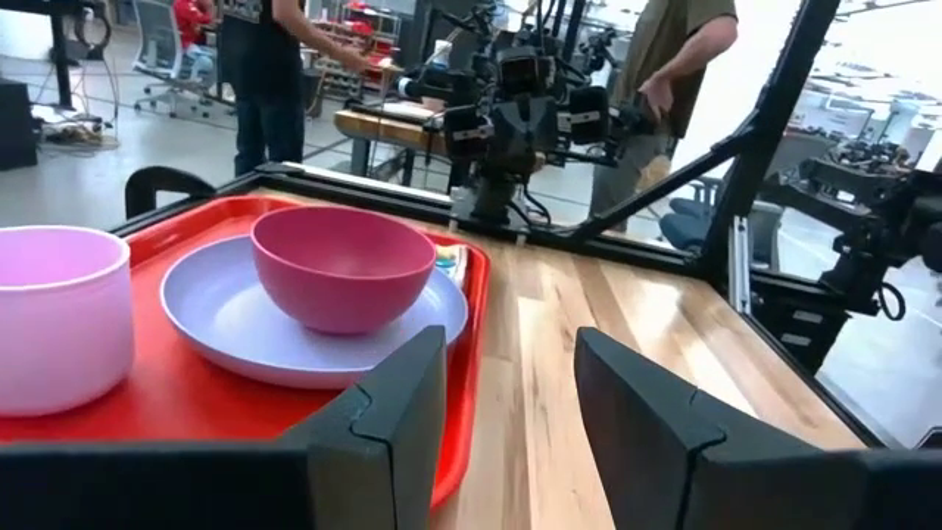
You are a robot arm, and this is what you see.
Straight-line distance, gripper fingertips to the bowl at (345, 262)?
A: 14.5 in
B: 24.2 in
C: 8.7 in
A
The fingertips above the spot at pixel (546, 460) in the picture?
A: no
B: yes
B
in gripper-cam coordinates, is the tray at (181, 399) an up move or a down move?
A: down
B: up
A
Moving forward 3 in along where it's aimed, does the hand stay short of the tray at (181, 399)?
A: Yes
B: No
A
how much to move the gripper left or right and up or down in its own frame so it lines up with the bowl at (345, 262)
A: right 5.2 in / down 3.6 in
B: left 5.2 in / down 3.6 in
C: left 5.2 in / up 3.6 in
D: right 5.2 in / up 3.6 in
B
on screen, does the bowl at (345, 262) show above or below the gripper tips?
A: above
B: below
A
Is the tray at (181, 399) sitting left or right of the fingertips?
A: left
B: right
A
